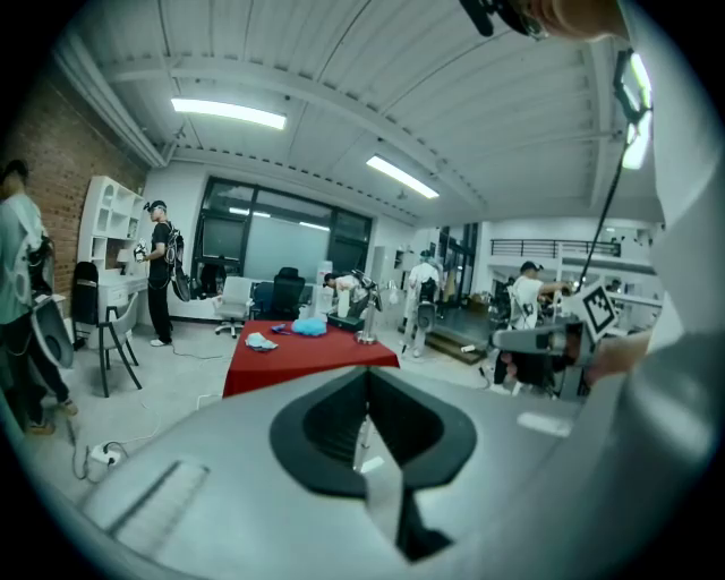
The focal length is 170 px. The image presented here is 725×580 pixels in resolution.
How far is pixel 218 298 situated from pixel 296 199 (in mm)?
2389

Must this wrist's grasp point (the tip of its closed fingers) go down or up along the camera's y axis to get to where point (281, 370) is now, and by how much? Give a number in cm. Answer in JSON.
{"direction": "down", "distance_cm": 30.9}

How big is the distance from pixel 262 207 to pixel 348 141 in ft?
6.82

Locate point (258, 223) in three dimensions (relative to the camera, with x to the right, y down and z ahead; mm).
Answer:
(-2027, -1108, 2887)

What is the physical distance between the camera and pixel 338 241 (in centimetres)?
380.1

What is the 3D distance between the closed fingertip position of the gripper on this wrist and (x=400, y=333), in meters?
3.83

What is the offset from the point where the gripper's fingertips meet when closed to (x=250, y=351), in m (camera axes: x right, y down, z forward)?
(-0.529, 0.272, 0.557)

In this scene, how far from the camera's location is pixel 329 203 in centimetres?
353.8

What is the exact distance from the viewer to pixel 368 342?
1.02m

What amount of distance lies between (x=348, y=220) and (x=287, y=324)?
3.28m

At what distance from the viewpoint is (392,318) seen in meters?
3.99

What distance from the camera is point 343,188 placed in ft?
10.67

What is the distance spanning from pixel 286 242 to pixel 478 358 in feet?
13.77

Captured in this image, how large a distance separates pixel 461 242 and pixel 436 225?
10.485ft

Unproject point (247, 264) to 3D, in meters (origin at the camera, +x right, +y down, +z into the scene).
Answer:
(-2.200, -0.316, 2.842)

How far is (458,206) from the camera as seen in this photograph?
10.549ft

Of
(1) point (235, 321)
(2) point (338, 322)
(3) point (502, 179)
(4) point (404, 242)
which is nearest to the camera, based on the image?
(2) point (338, 322)

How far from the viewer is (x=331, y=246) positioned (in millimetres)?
3725

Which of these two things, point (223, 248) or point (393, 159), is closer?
point (393, 159)

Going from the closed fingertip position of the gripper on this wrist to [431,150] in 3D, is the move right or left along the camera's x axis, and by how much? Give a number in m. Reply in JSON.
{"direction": "right", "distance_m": 0.863}

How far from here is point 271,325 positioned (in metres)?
1.03

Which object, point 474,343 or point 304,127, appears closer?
point 304,127

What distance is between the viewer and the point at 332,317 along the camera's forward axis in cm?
124.4

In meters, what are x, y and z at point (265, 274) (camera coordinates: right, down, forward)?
(-1.913, -0.127, 3.038)

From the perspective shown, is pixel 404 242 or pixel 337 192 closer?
pixel 337 192

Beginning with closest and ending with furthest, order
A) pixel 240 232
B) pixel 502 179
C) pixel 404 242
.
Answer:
pixel 502 179 < pixel 240 232 < pixel 404 242

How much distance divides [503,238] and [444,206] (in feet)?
18.81
